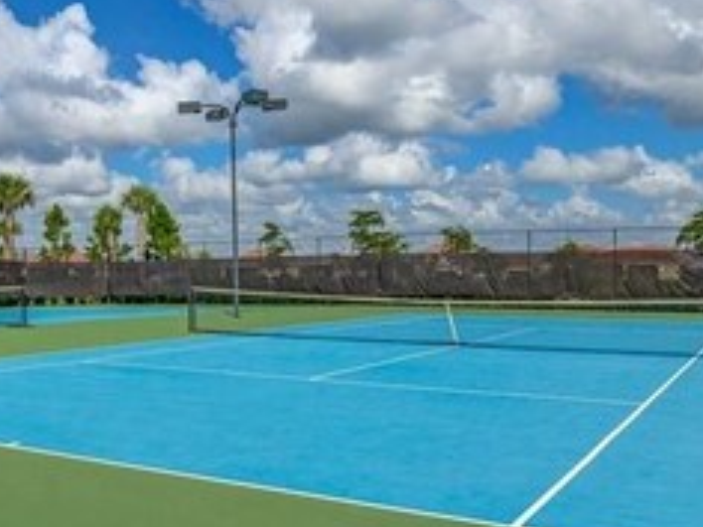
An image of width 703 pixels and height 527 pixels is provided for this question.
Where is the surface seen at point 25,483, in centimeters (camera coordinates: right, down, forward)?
(-278, 189, 755)

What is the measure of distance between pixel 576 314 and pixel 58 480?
3008 cm

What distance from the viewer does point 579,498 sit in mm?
7755

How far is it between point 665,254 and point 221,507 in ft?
113

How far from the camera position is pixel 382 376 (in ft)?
51.0

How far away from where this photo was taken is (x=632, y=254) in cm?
4299

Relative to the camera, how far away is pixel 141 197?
74.9m

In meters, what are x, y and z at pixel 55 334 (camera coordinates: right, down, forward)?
(-8.01, 1.95, 24.12)

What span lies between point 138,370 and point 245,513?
9.60m

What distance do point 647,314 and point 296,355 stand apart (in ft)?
69.8

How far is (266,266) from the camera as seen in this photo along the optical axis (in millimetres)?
44328

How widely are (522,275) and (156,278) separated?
18856mm

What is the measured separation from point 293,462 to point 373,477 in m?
0.90

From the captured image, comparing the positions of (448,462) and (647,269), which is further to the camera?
(647,269)

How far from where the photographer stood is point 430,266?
40770mm

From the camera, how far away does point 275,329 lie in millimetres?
26527

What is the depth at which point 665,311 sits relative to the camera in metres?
37.6

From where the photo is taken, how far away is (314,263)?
43153mm

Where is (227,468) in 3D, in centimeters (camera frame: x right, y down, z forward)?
(-115, 189, 842)
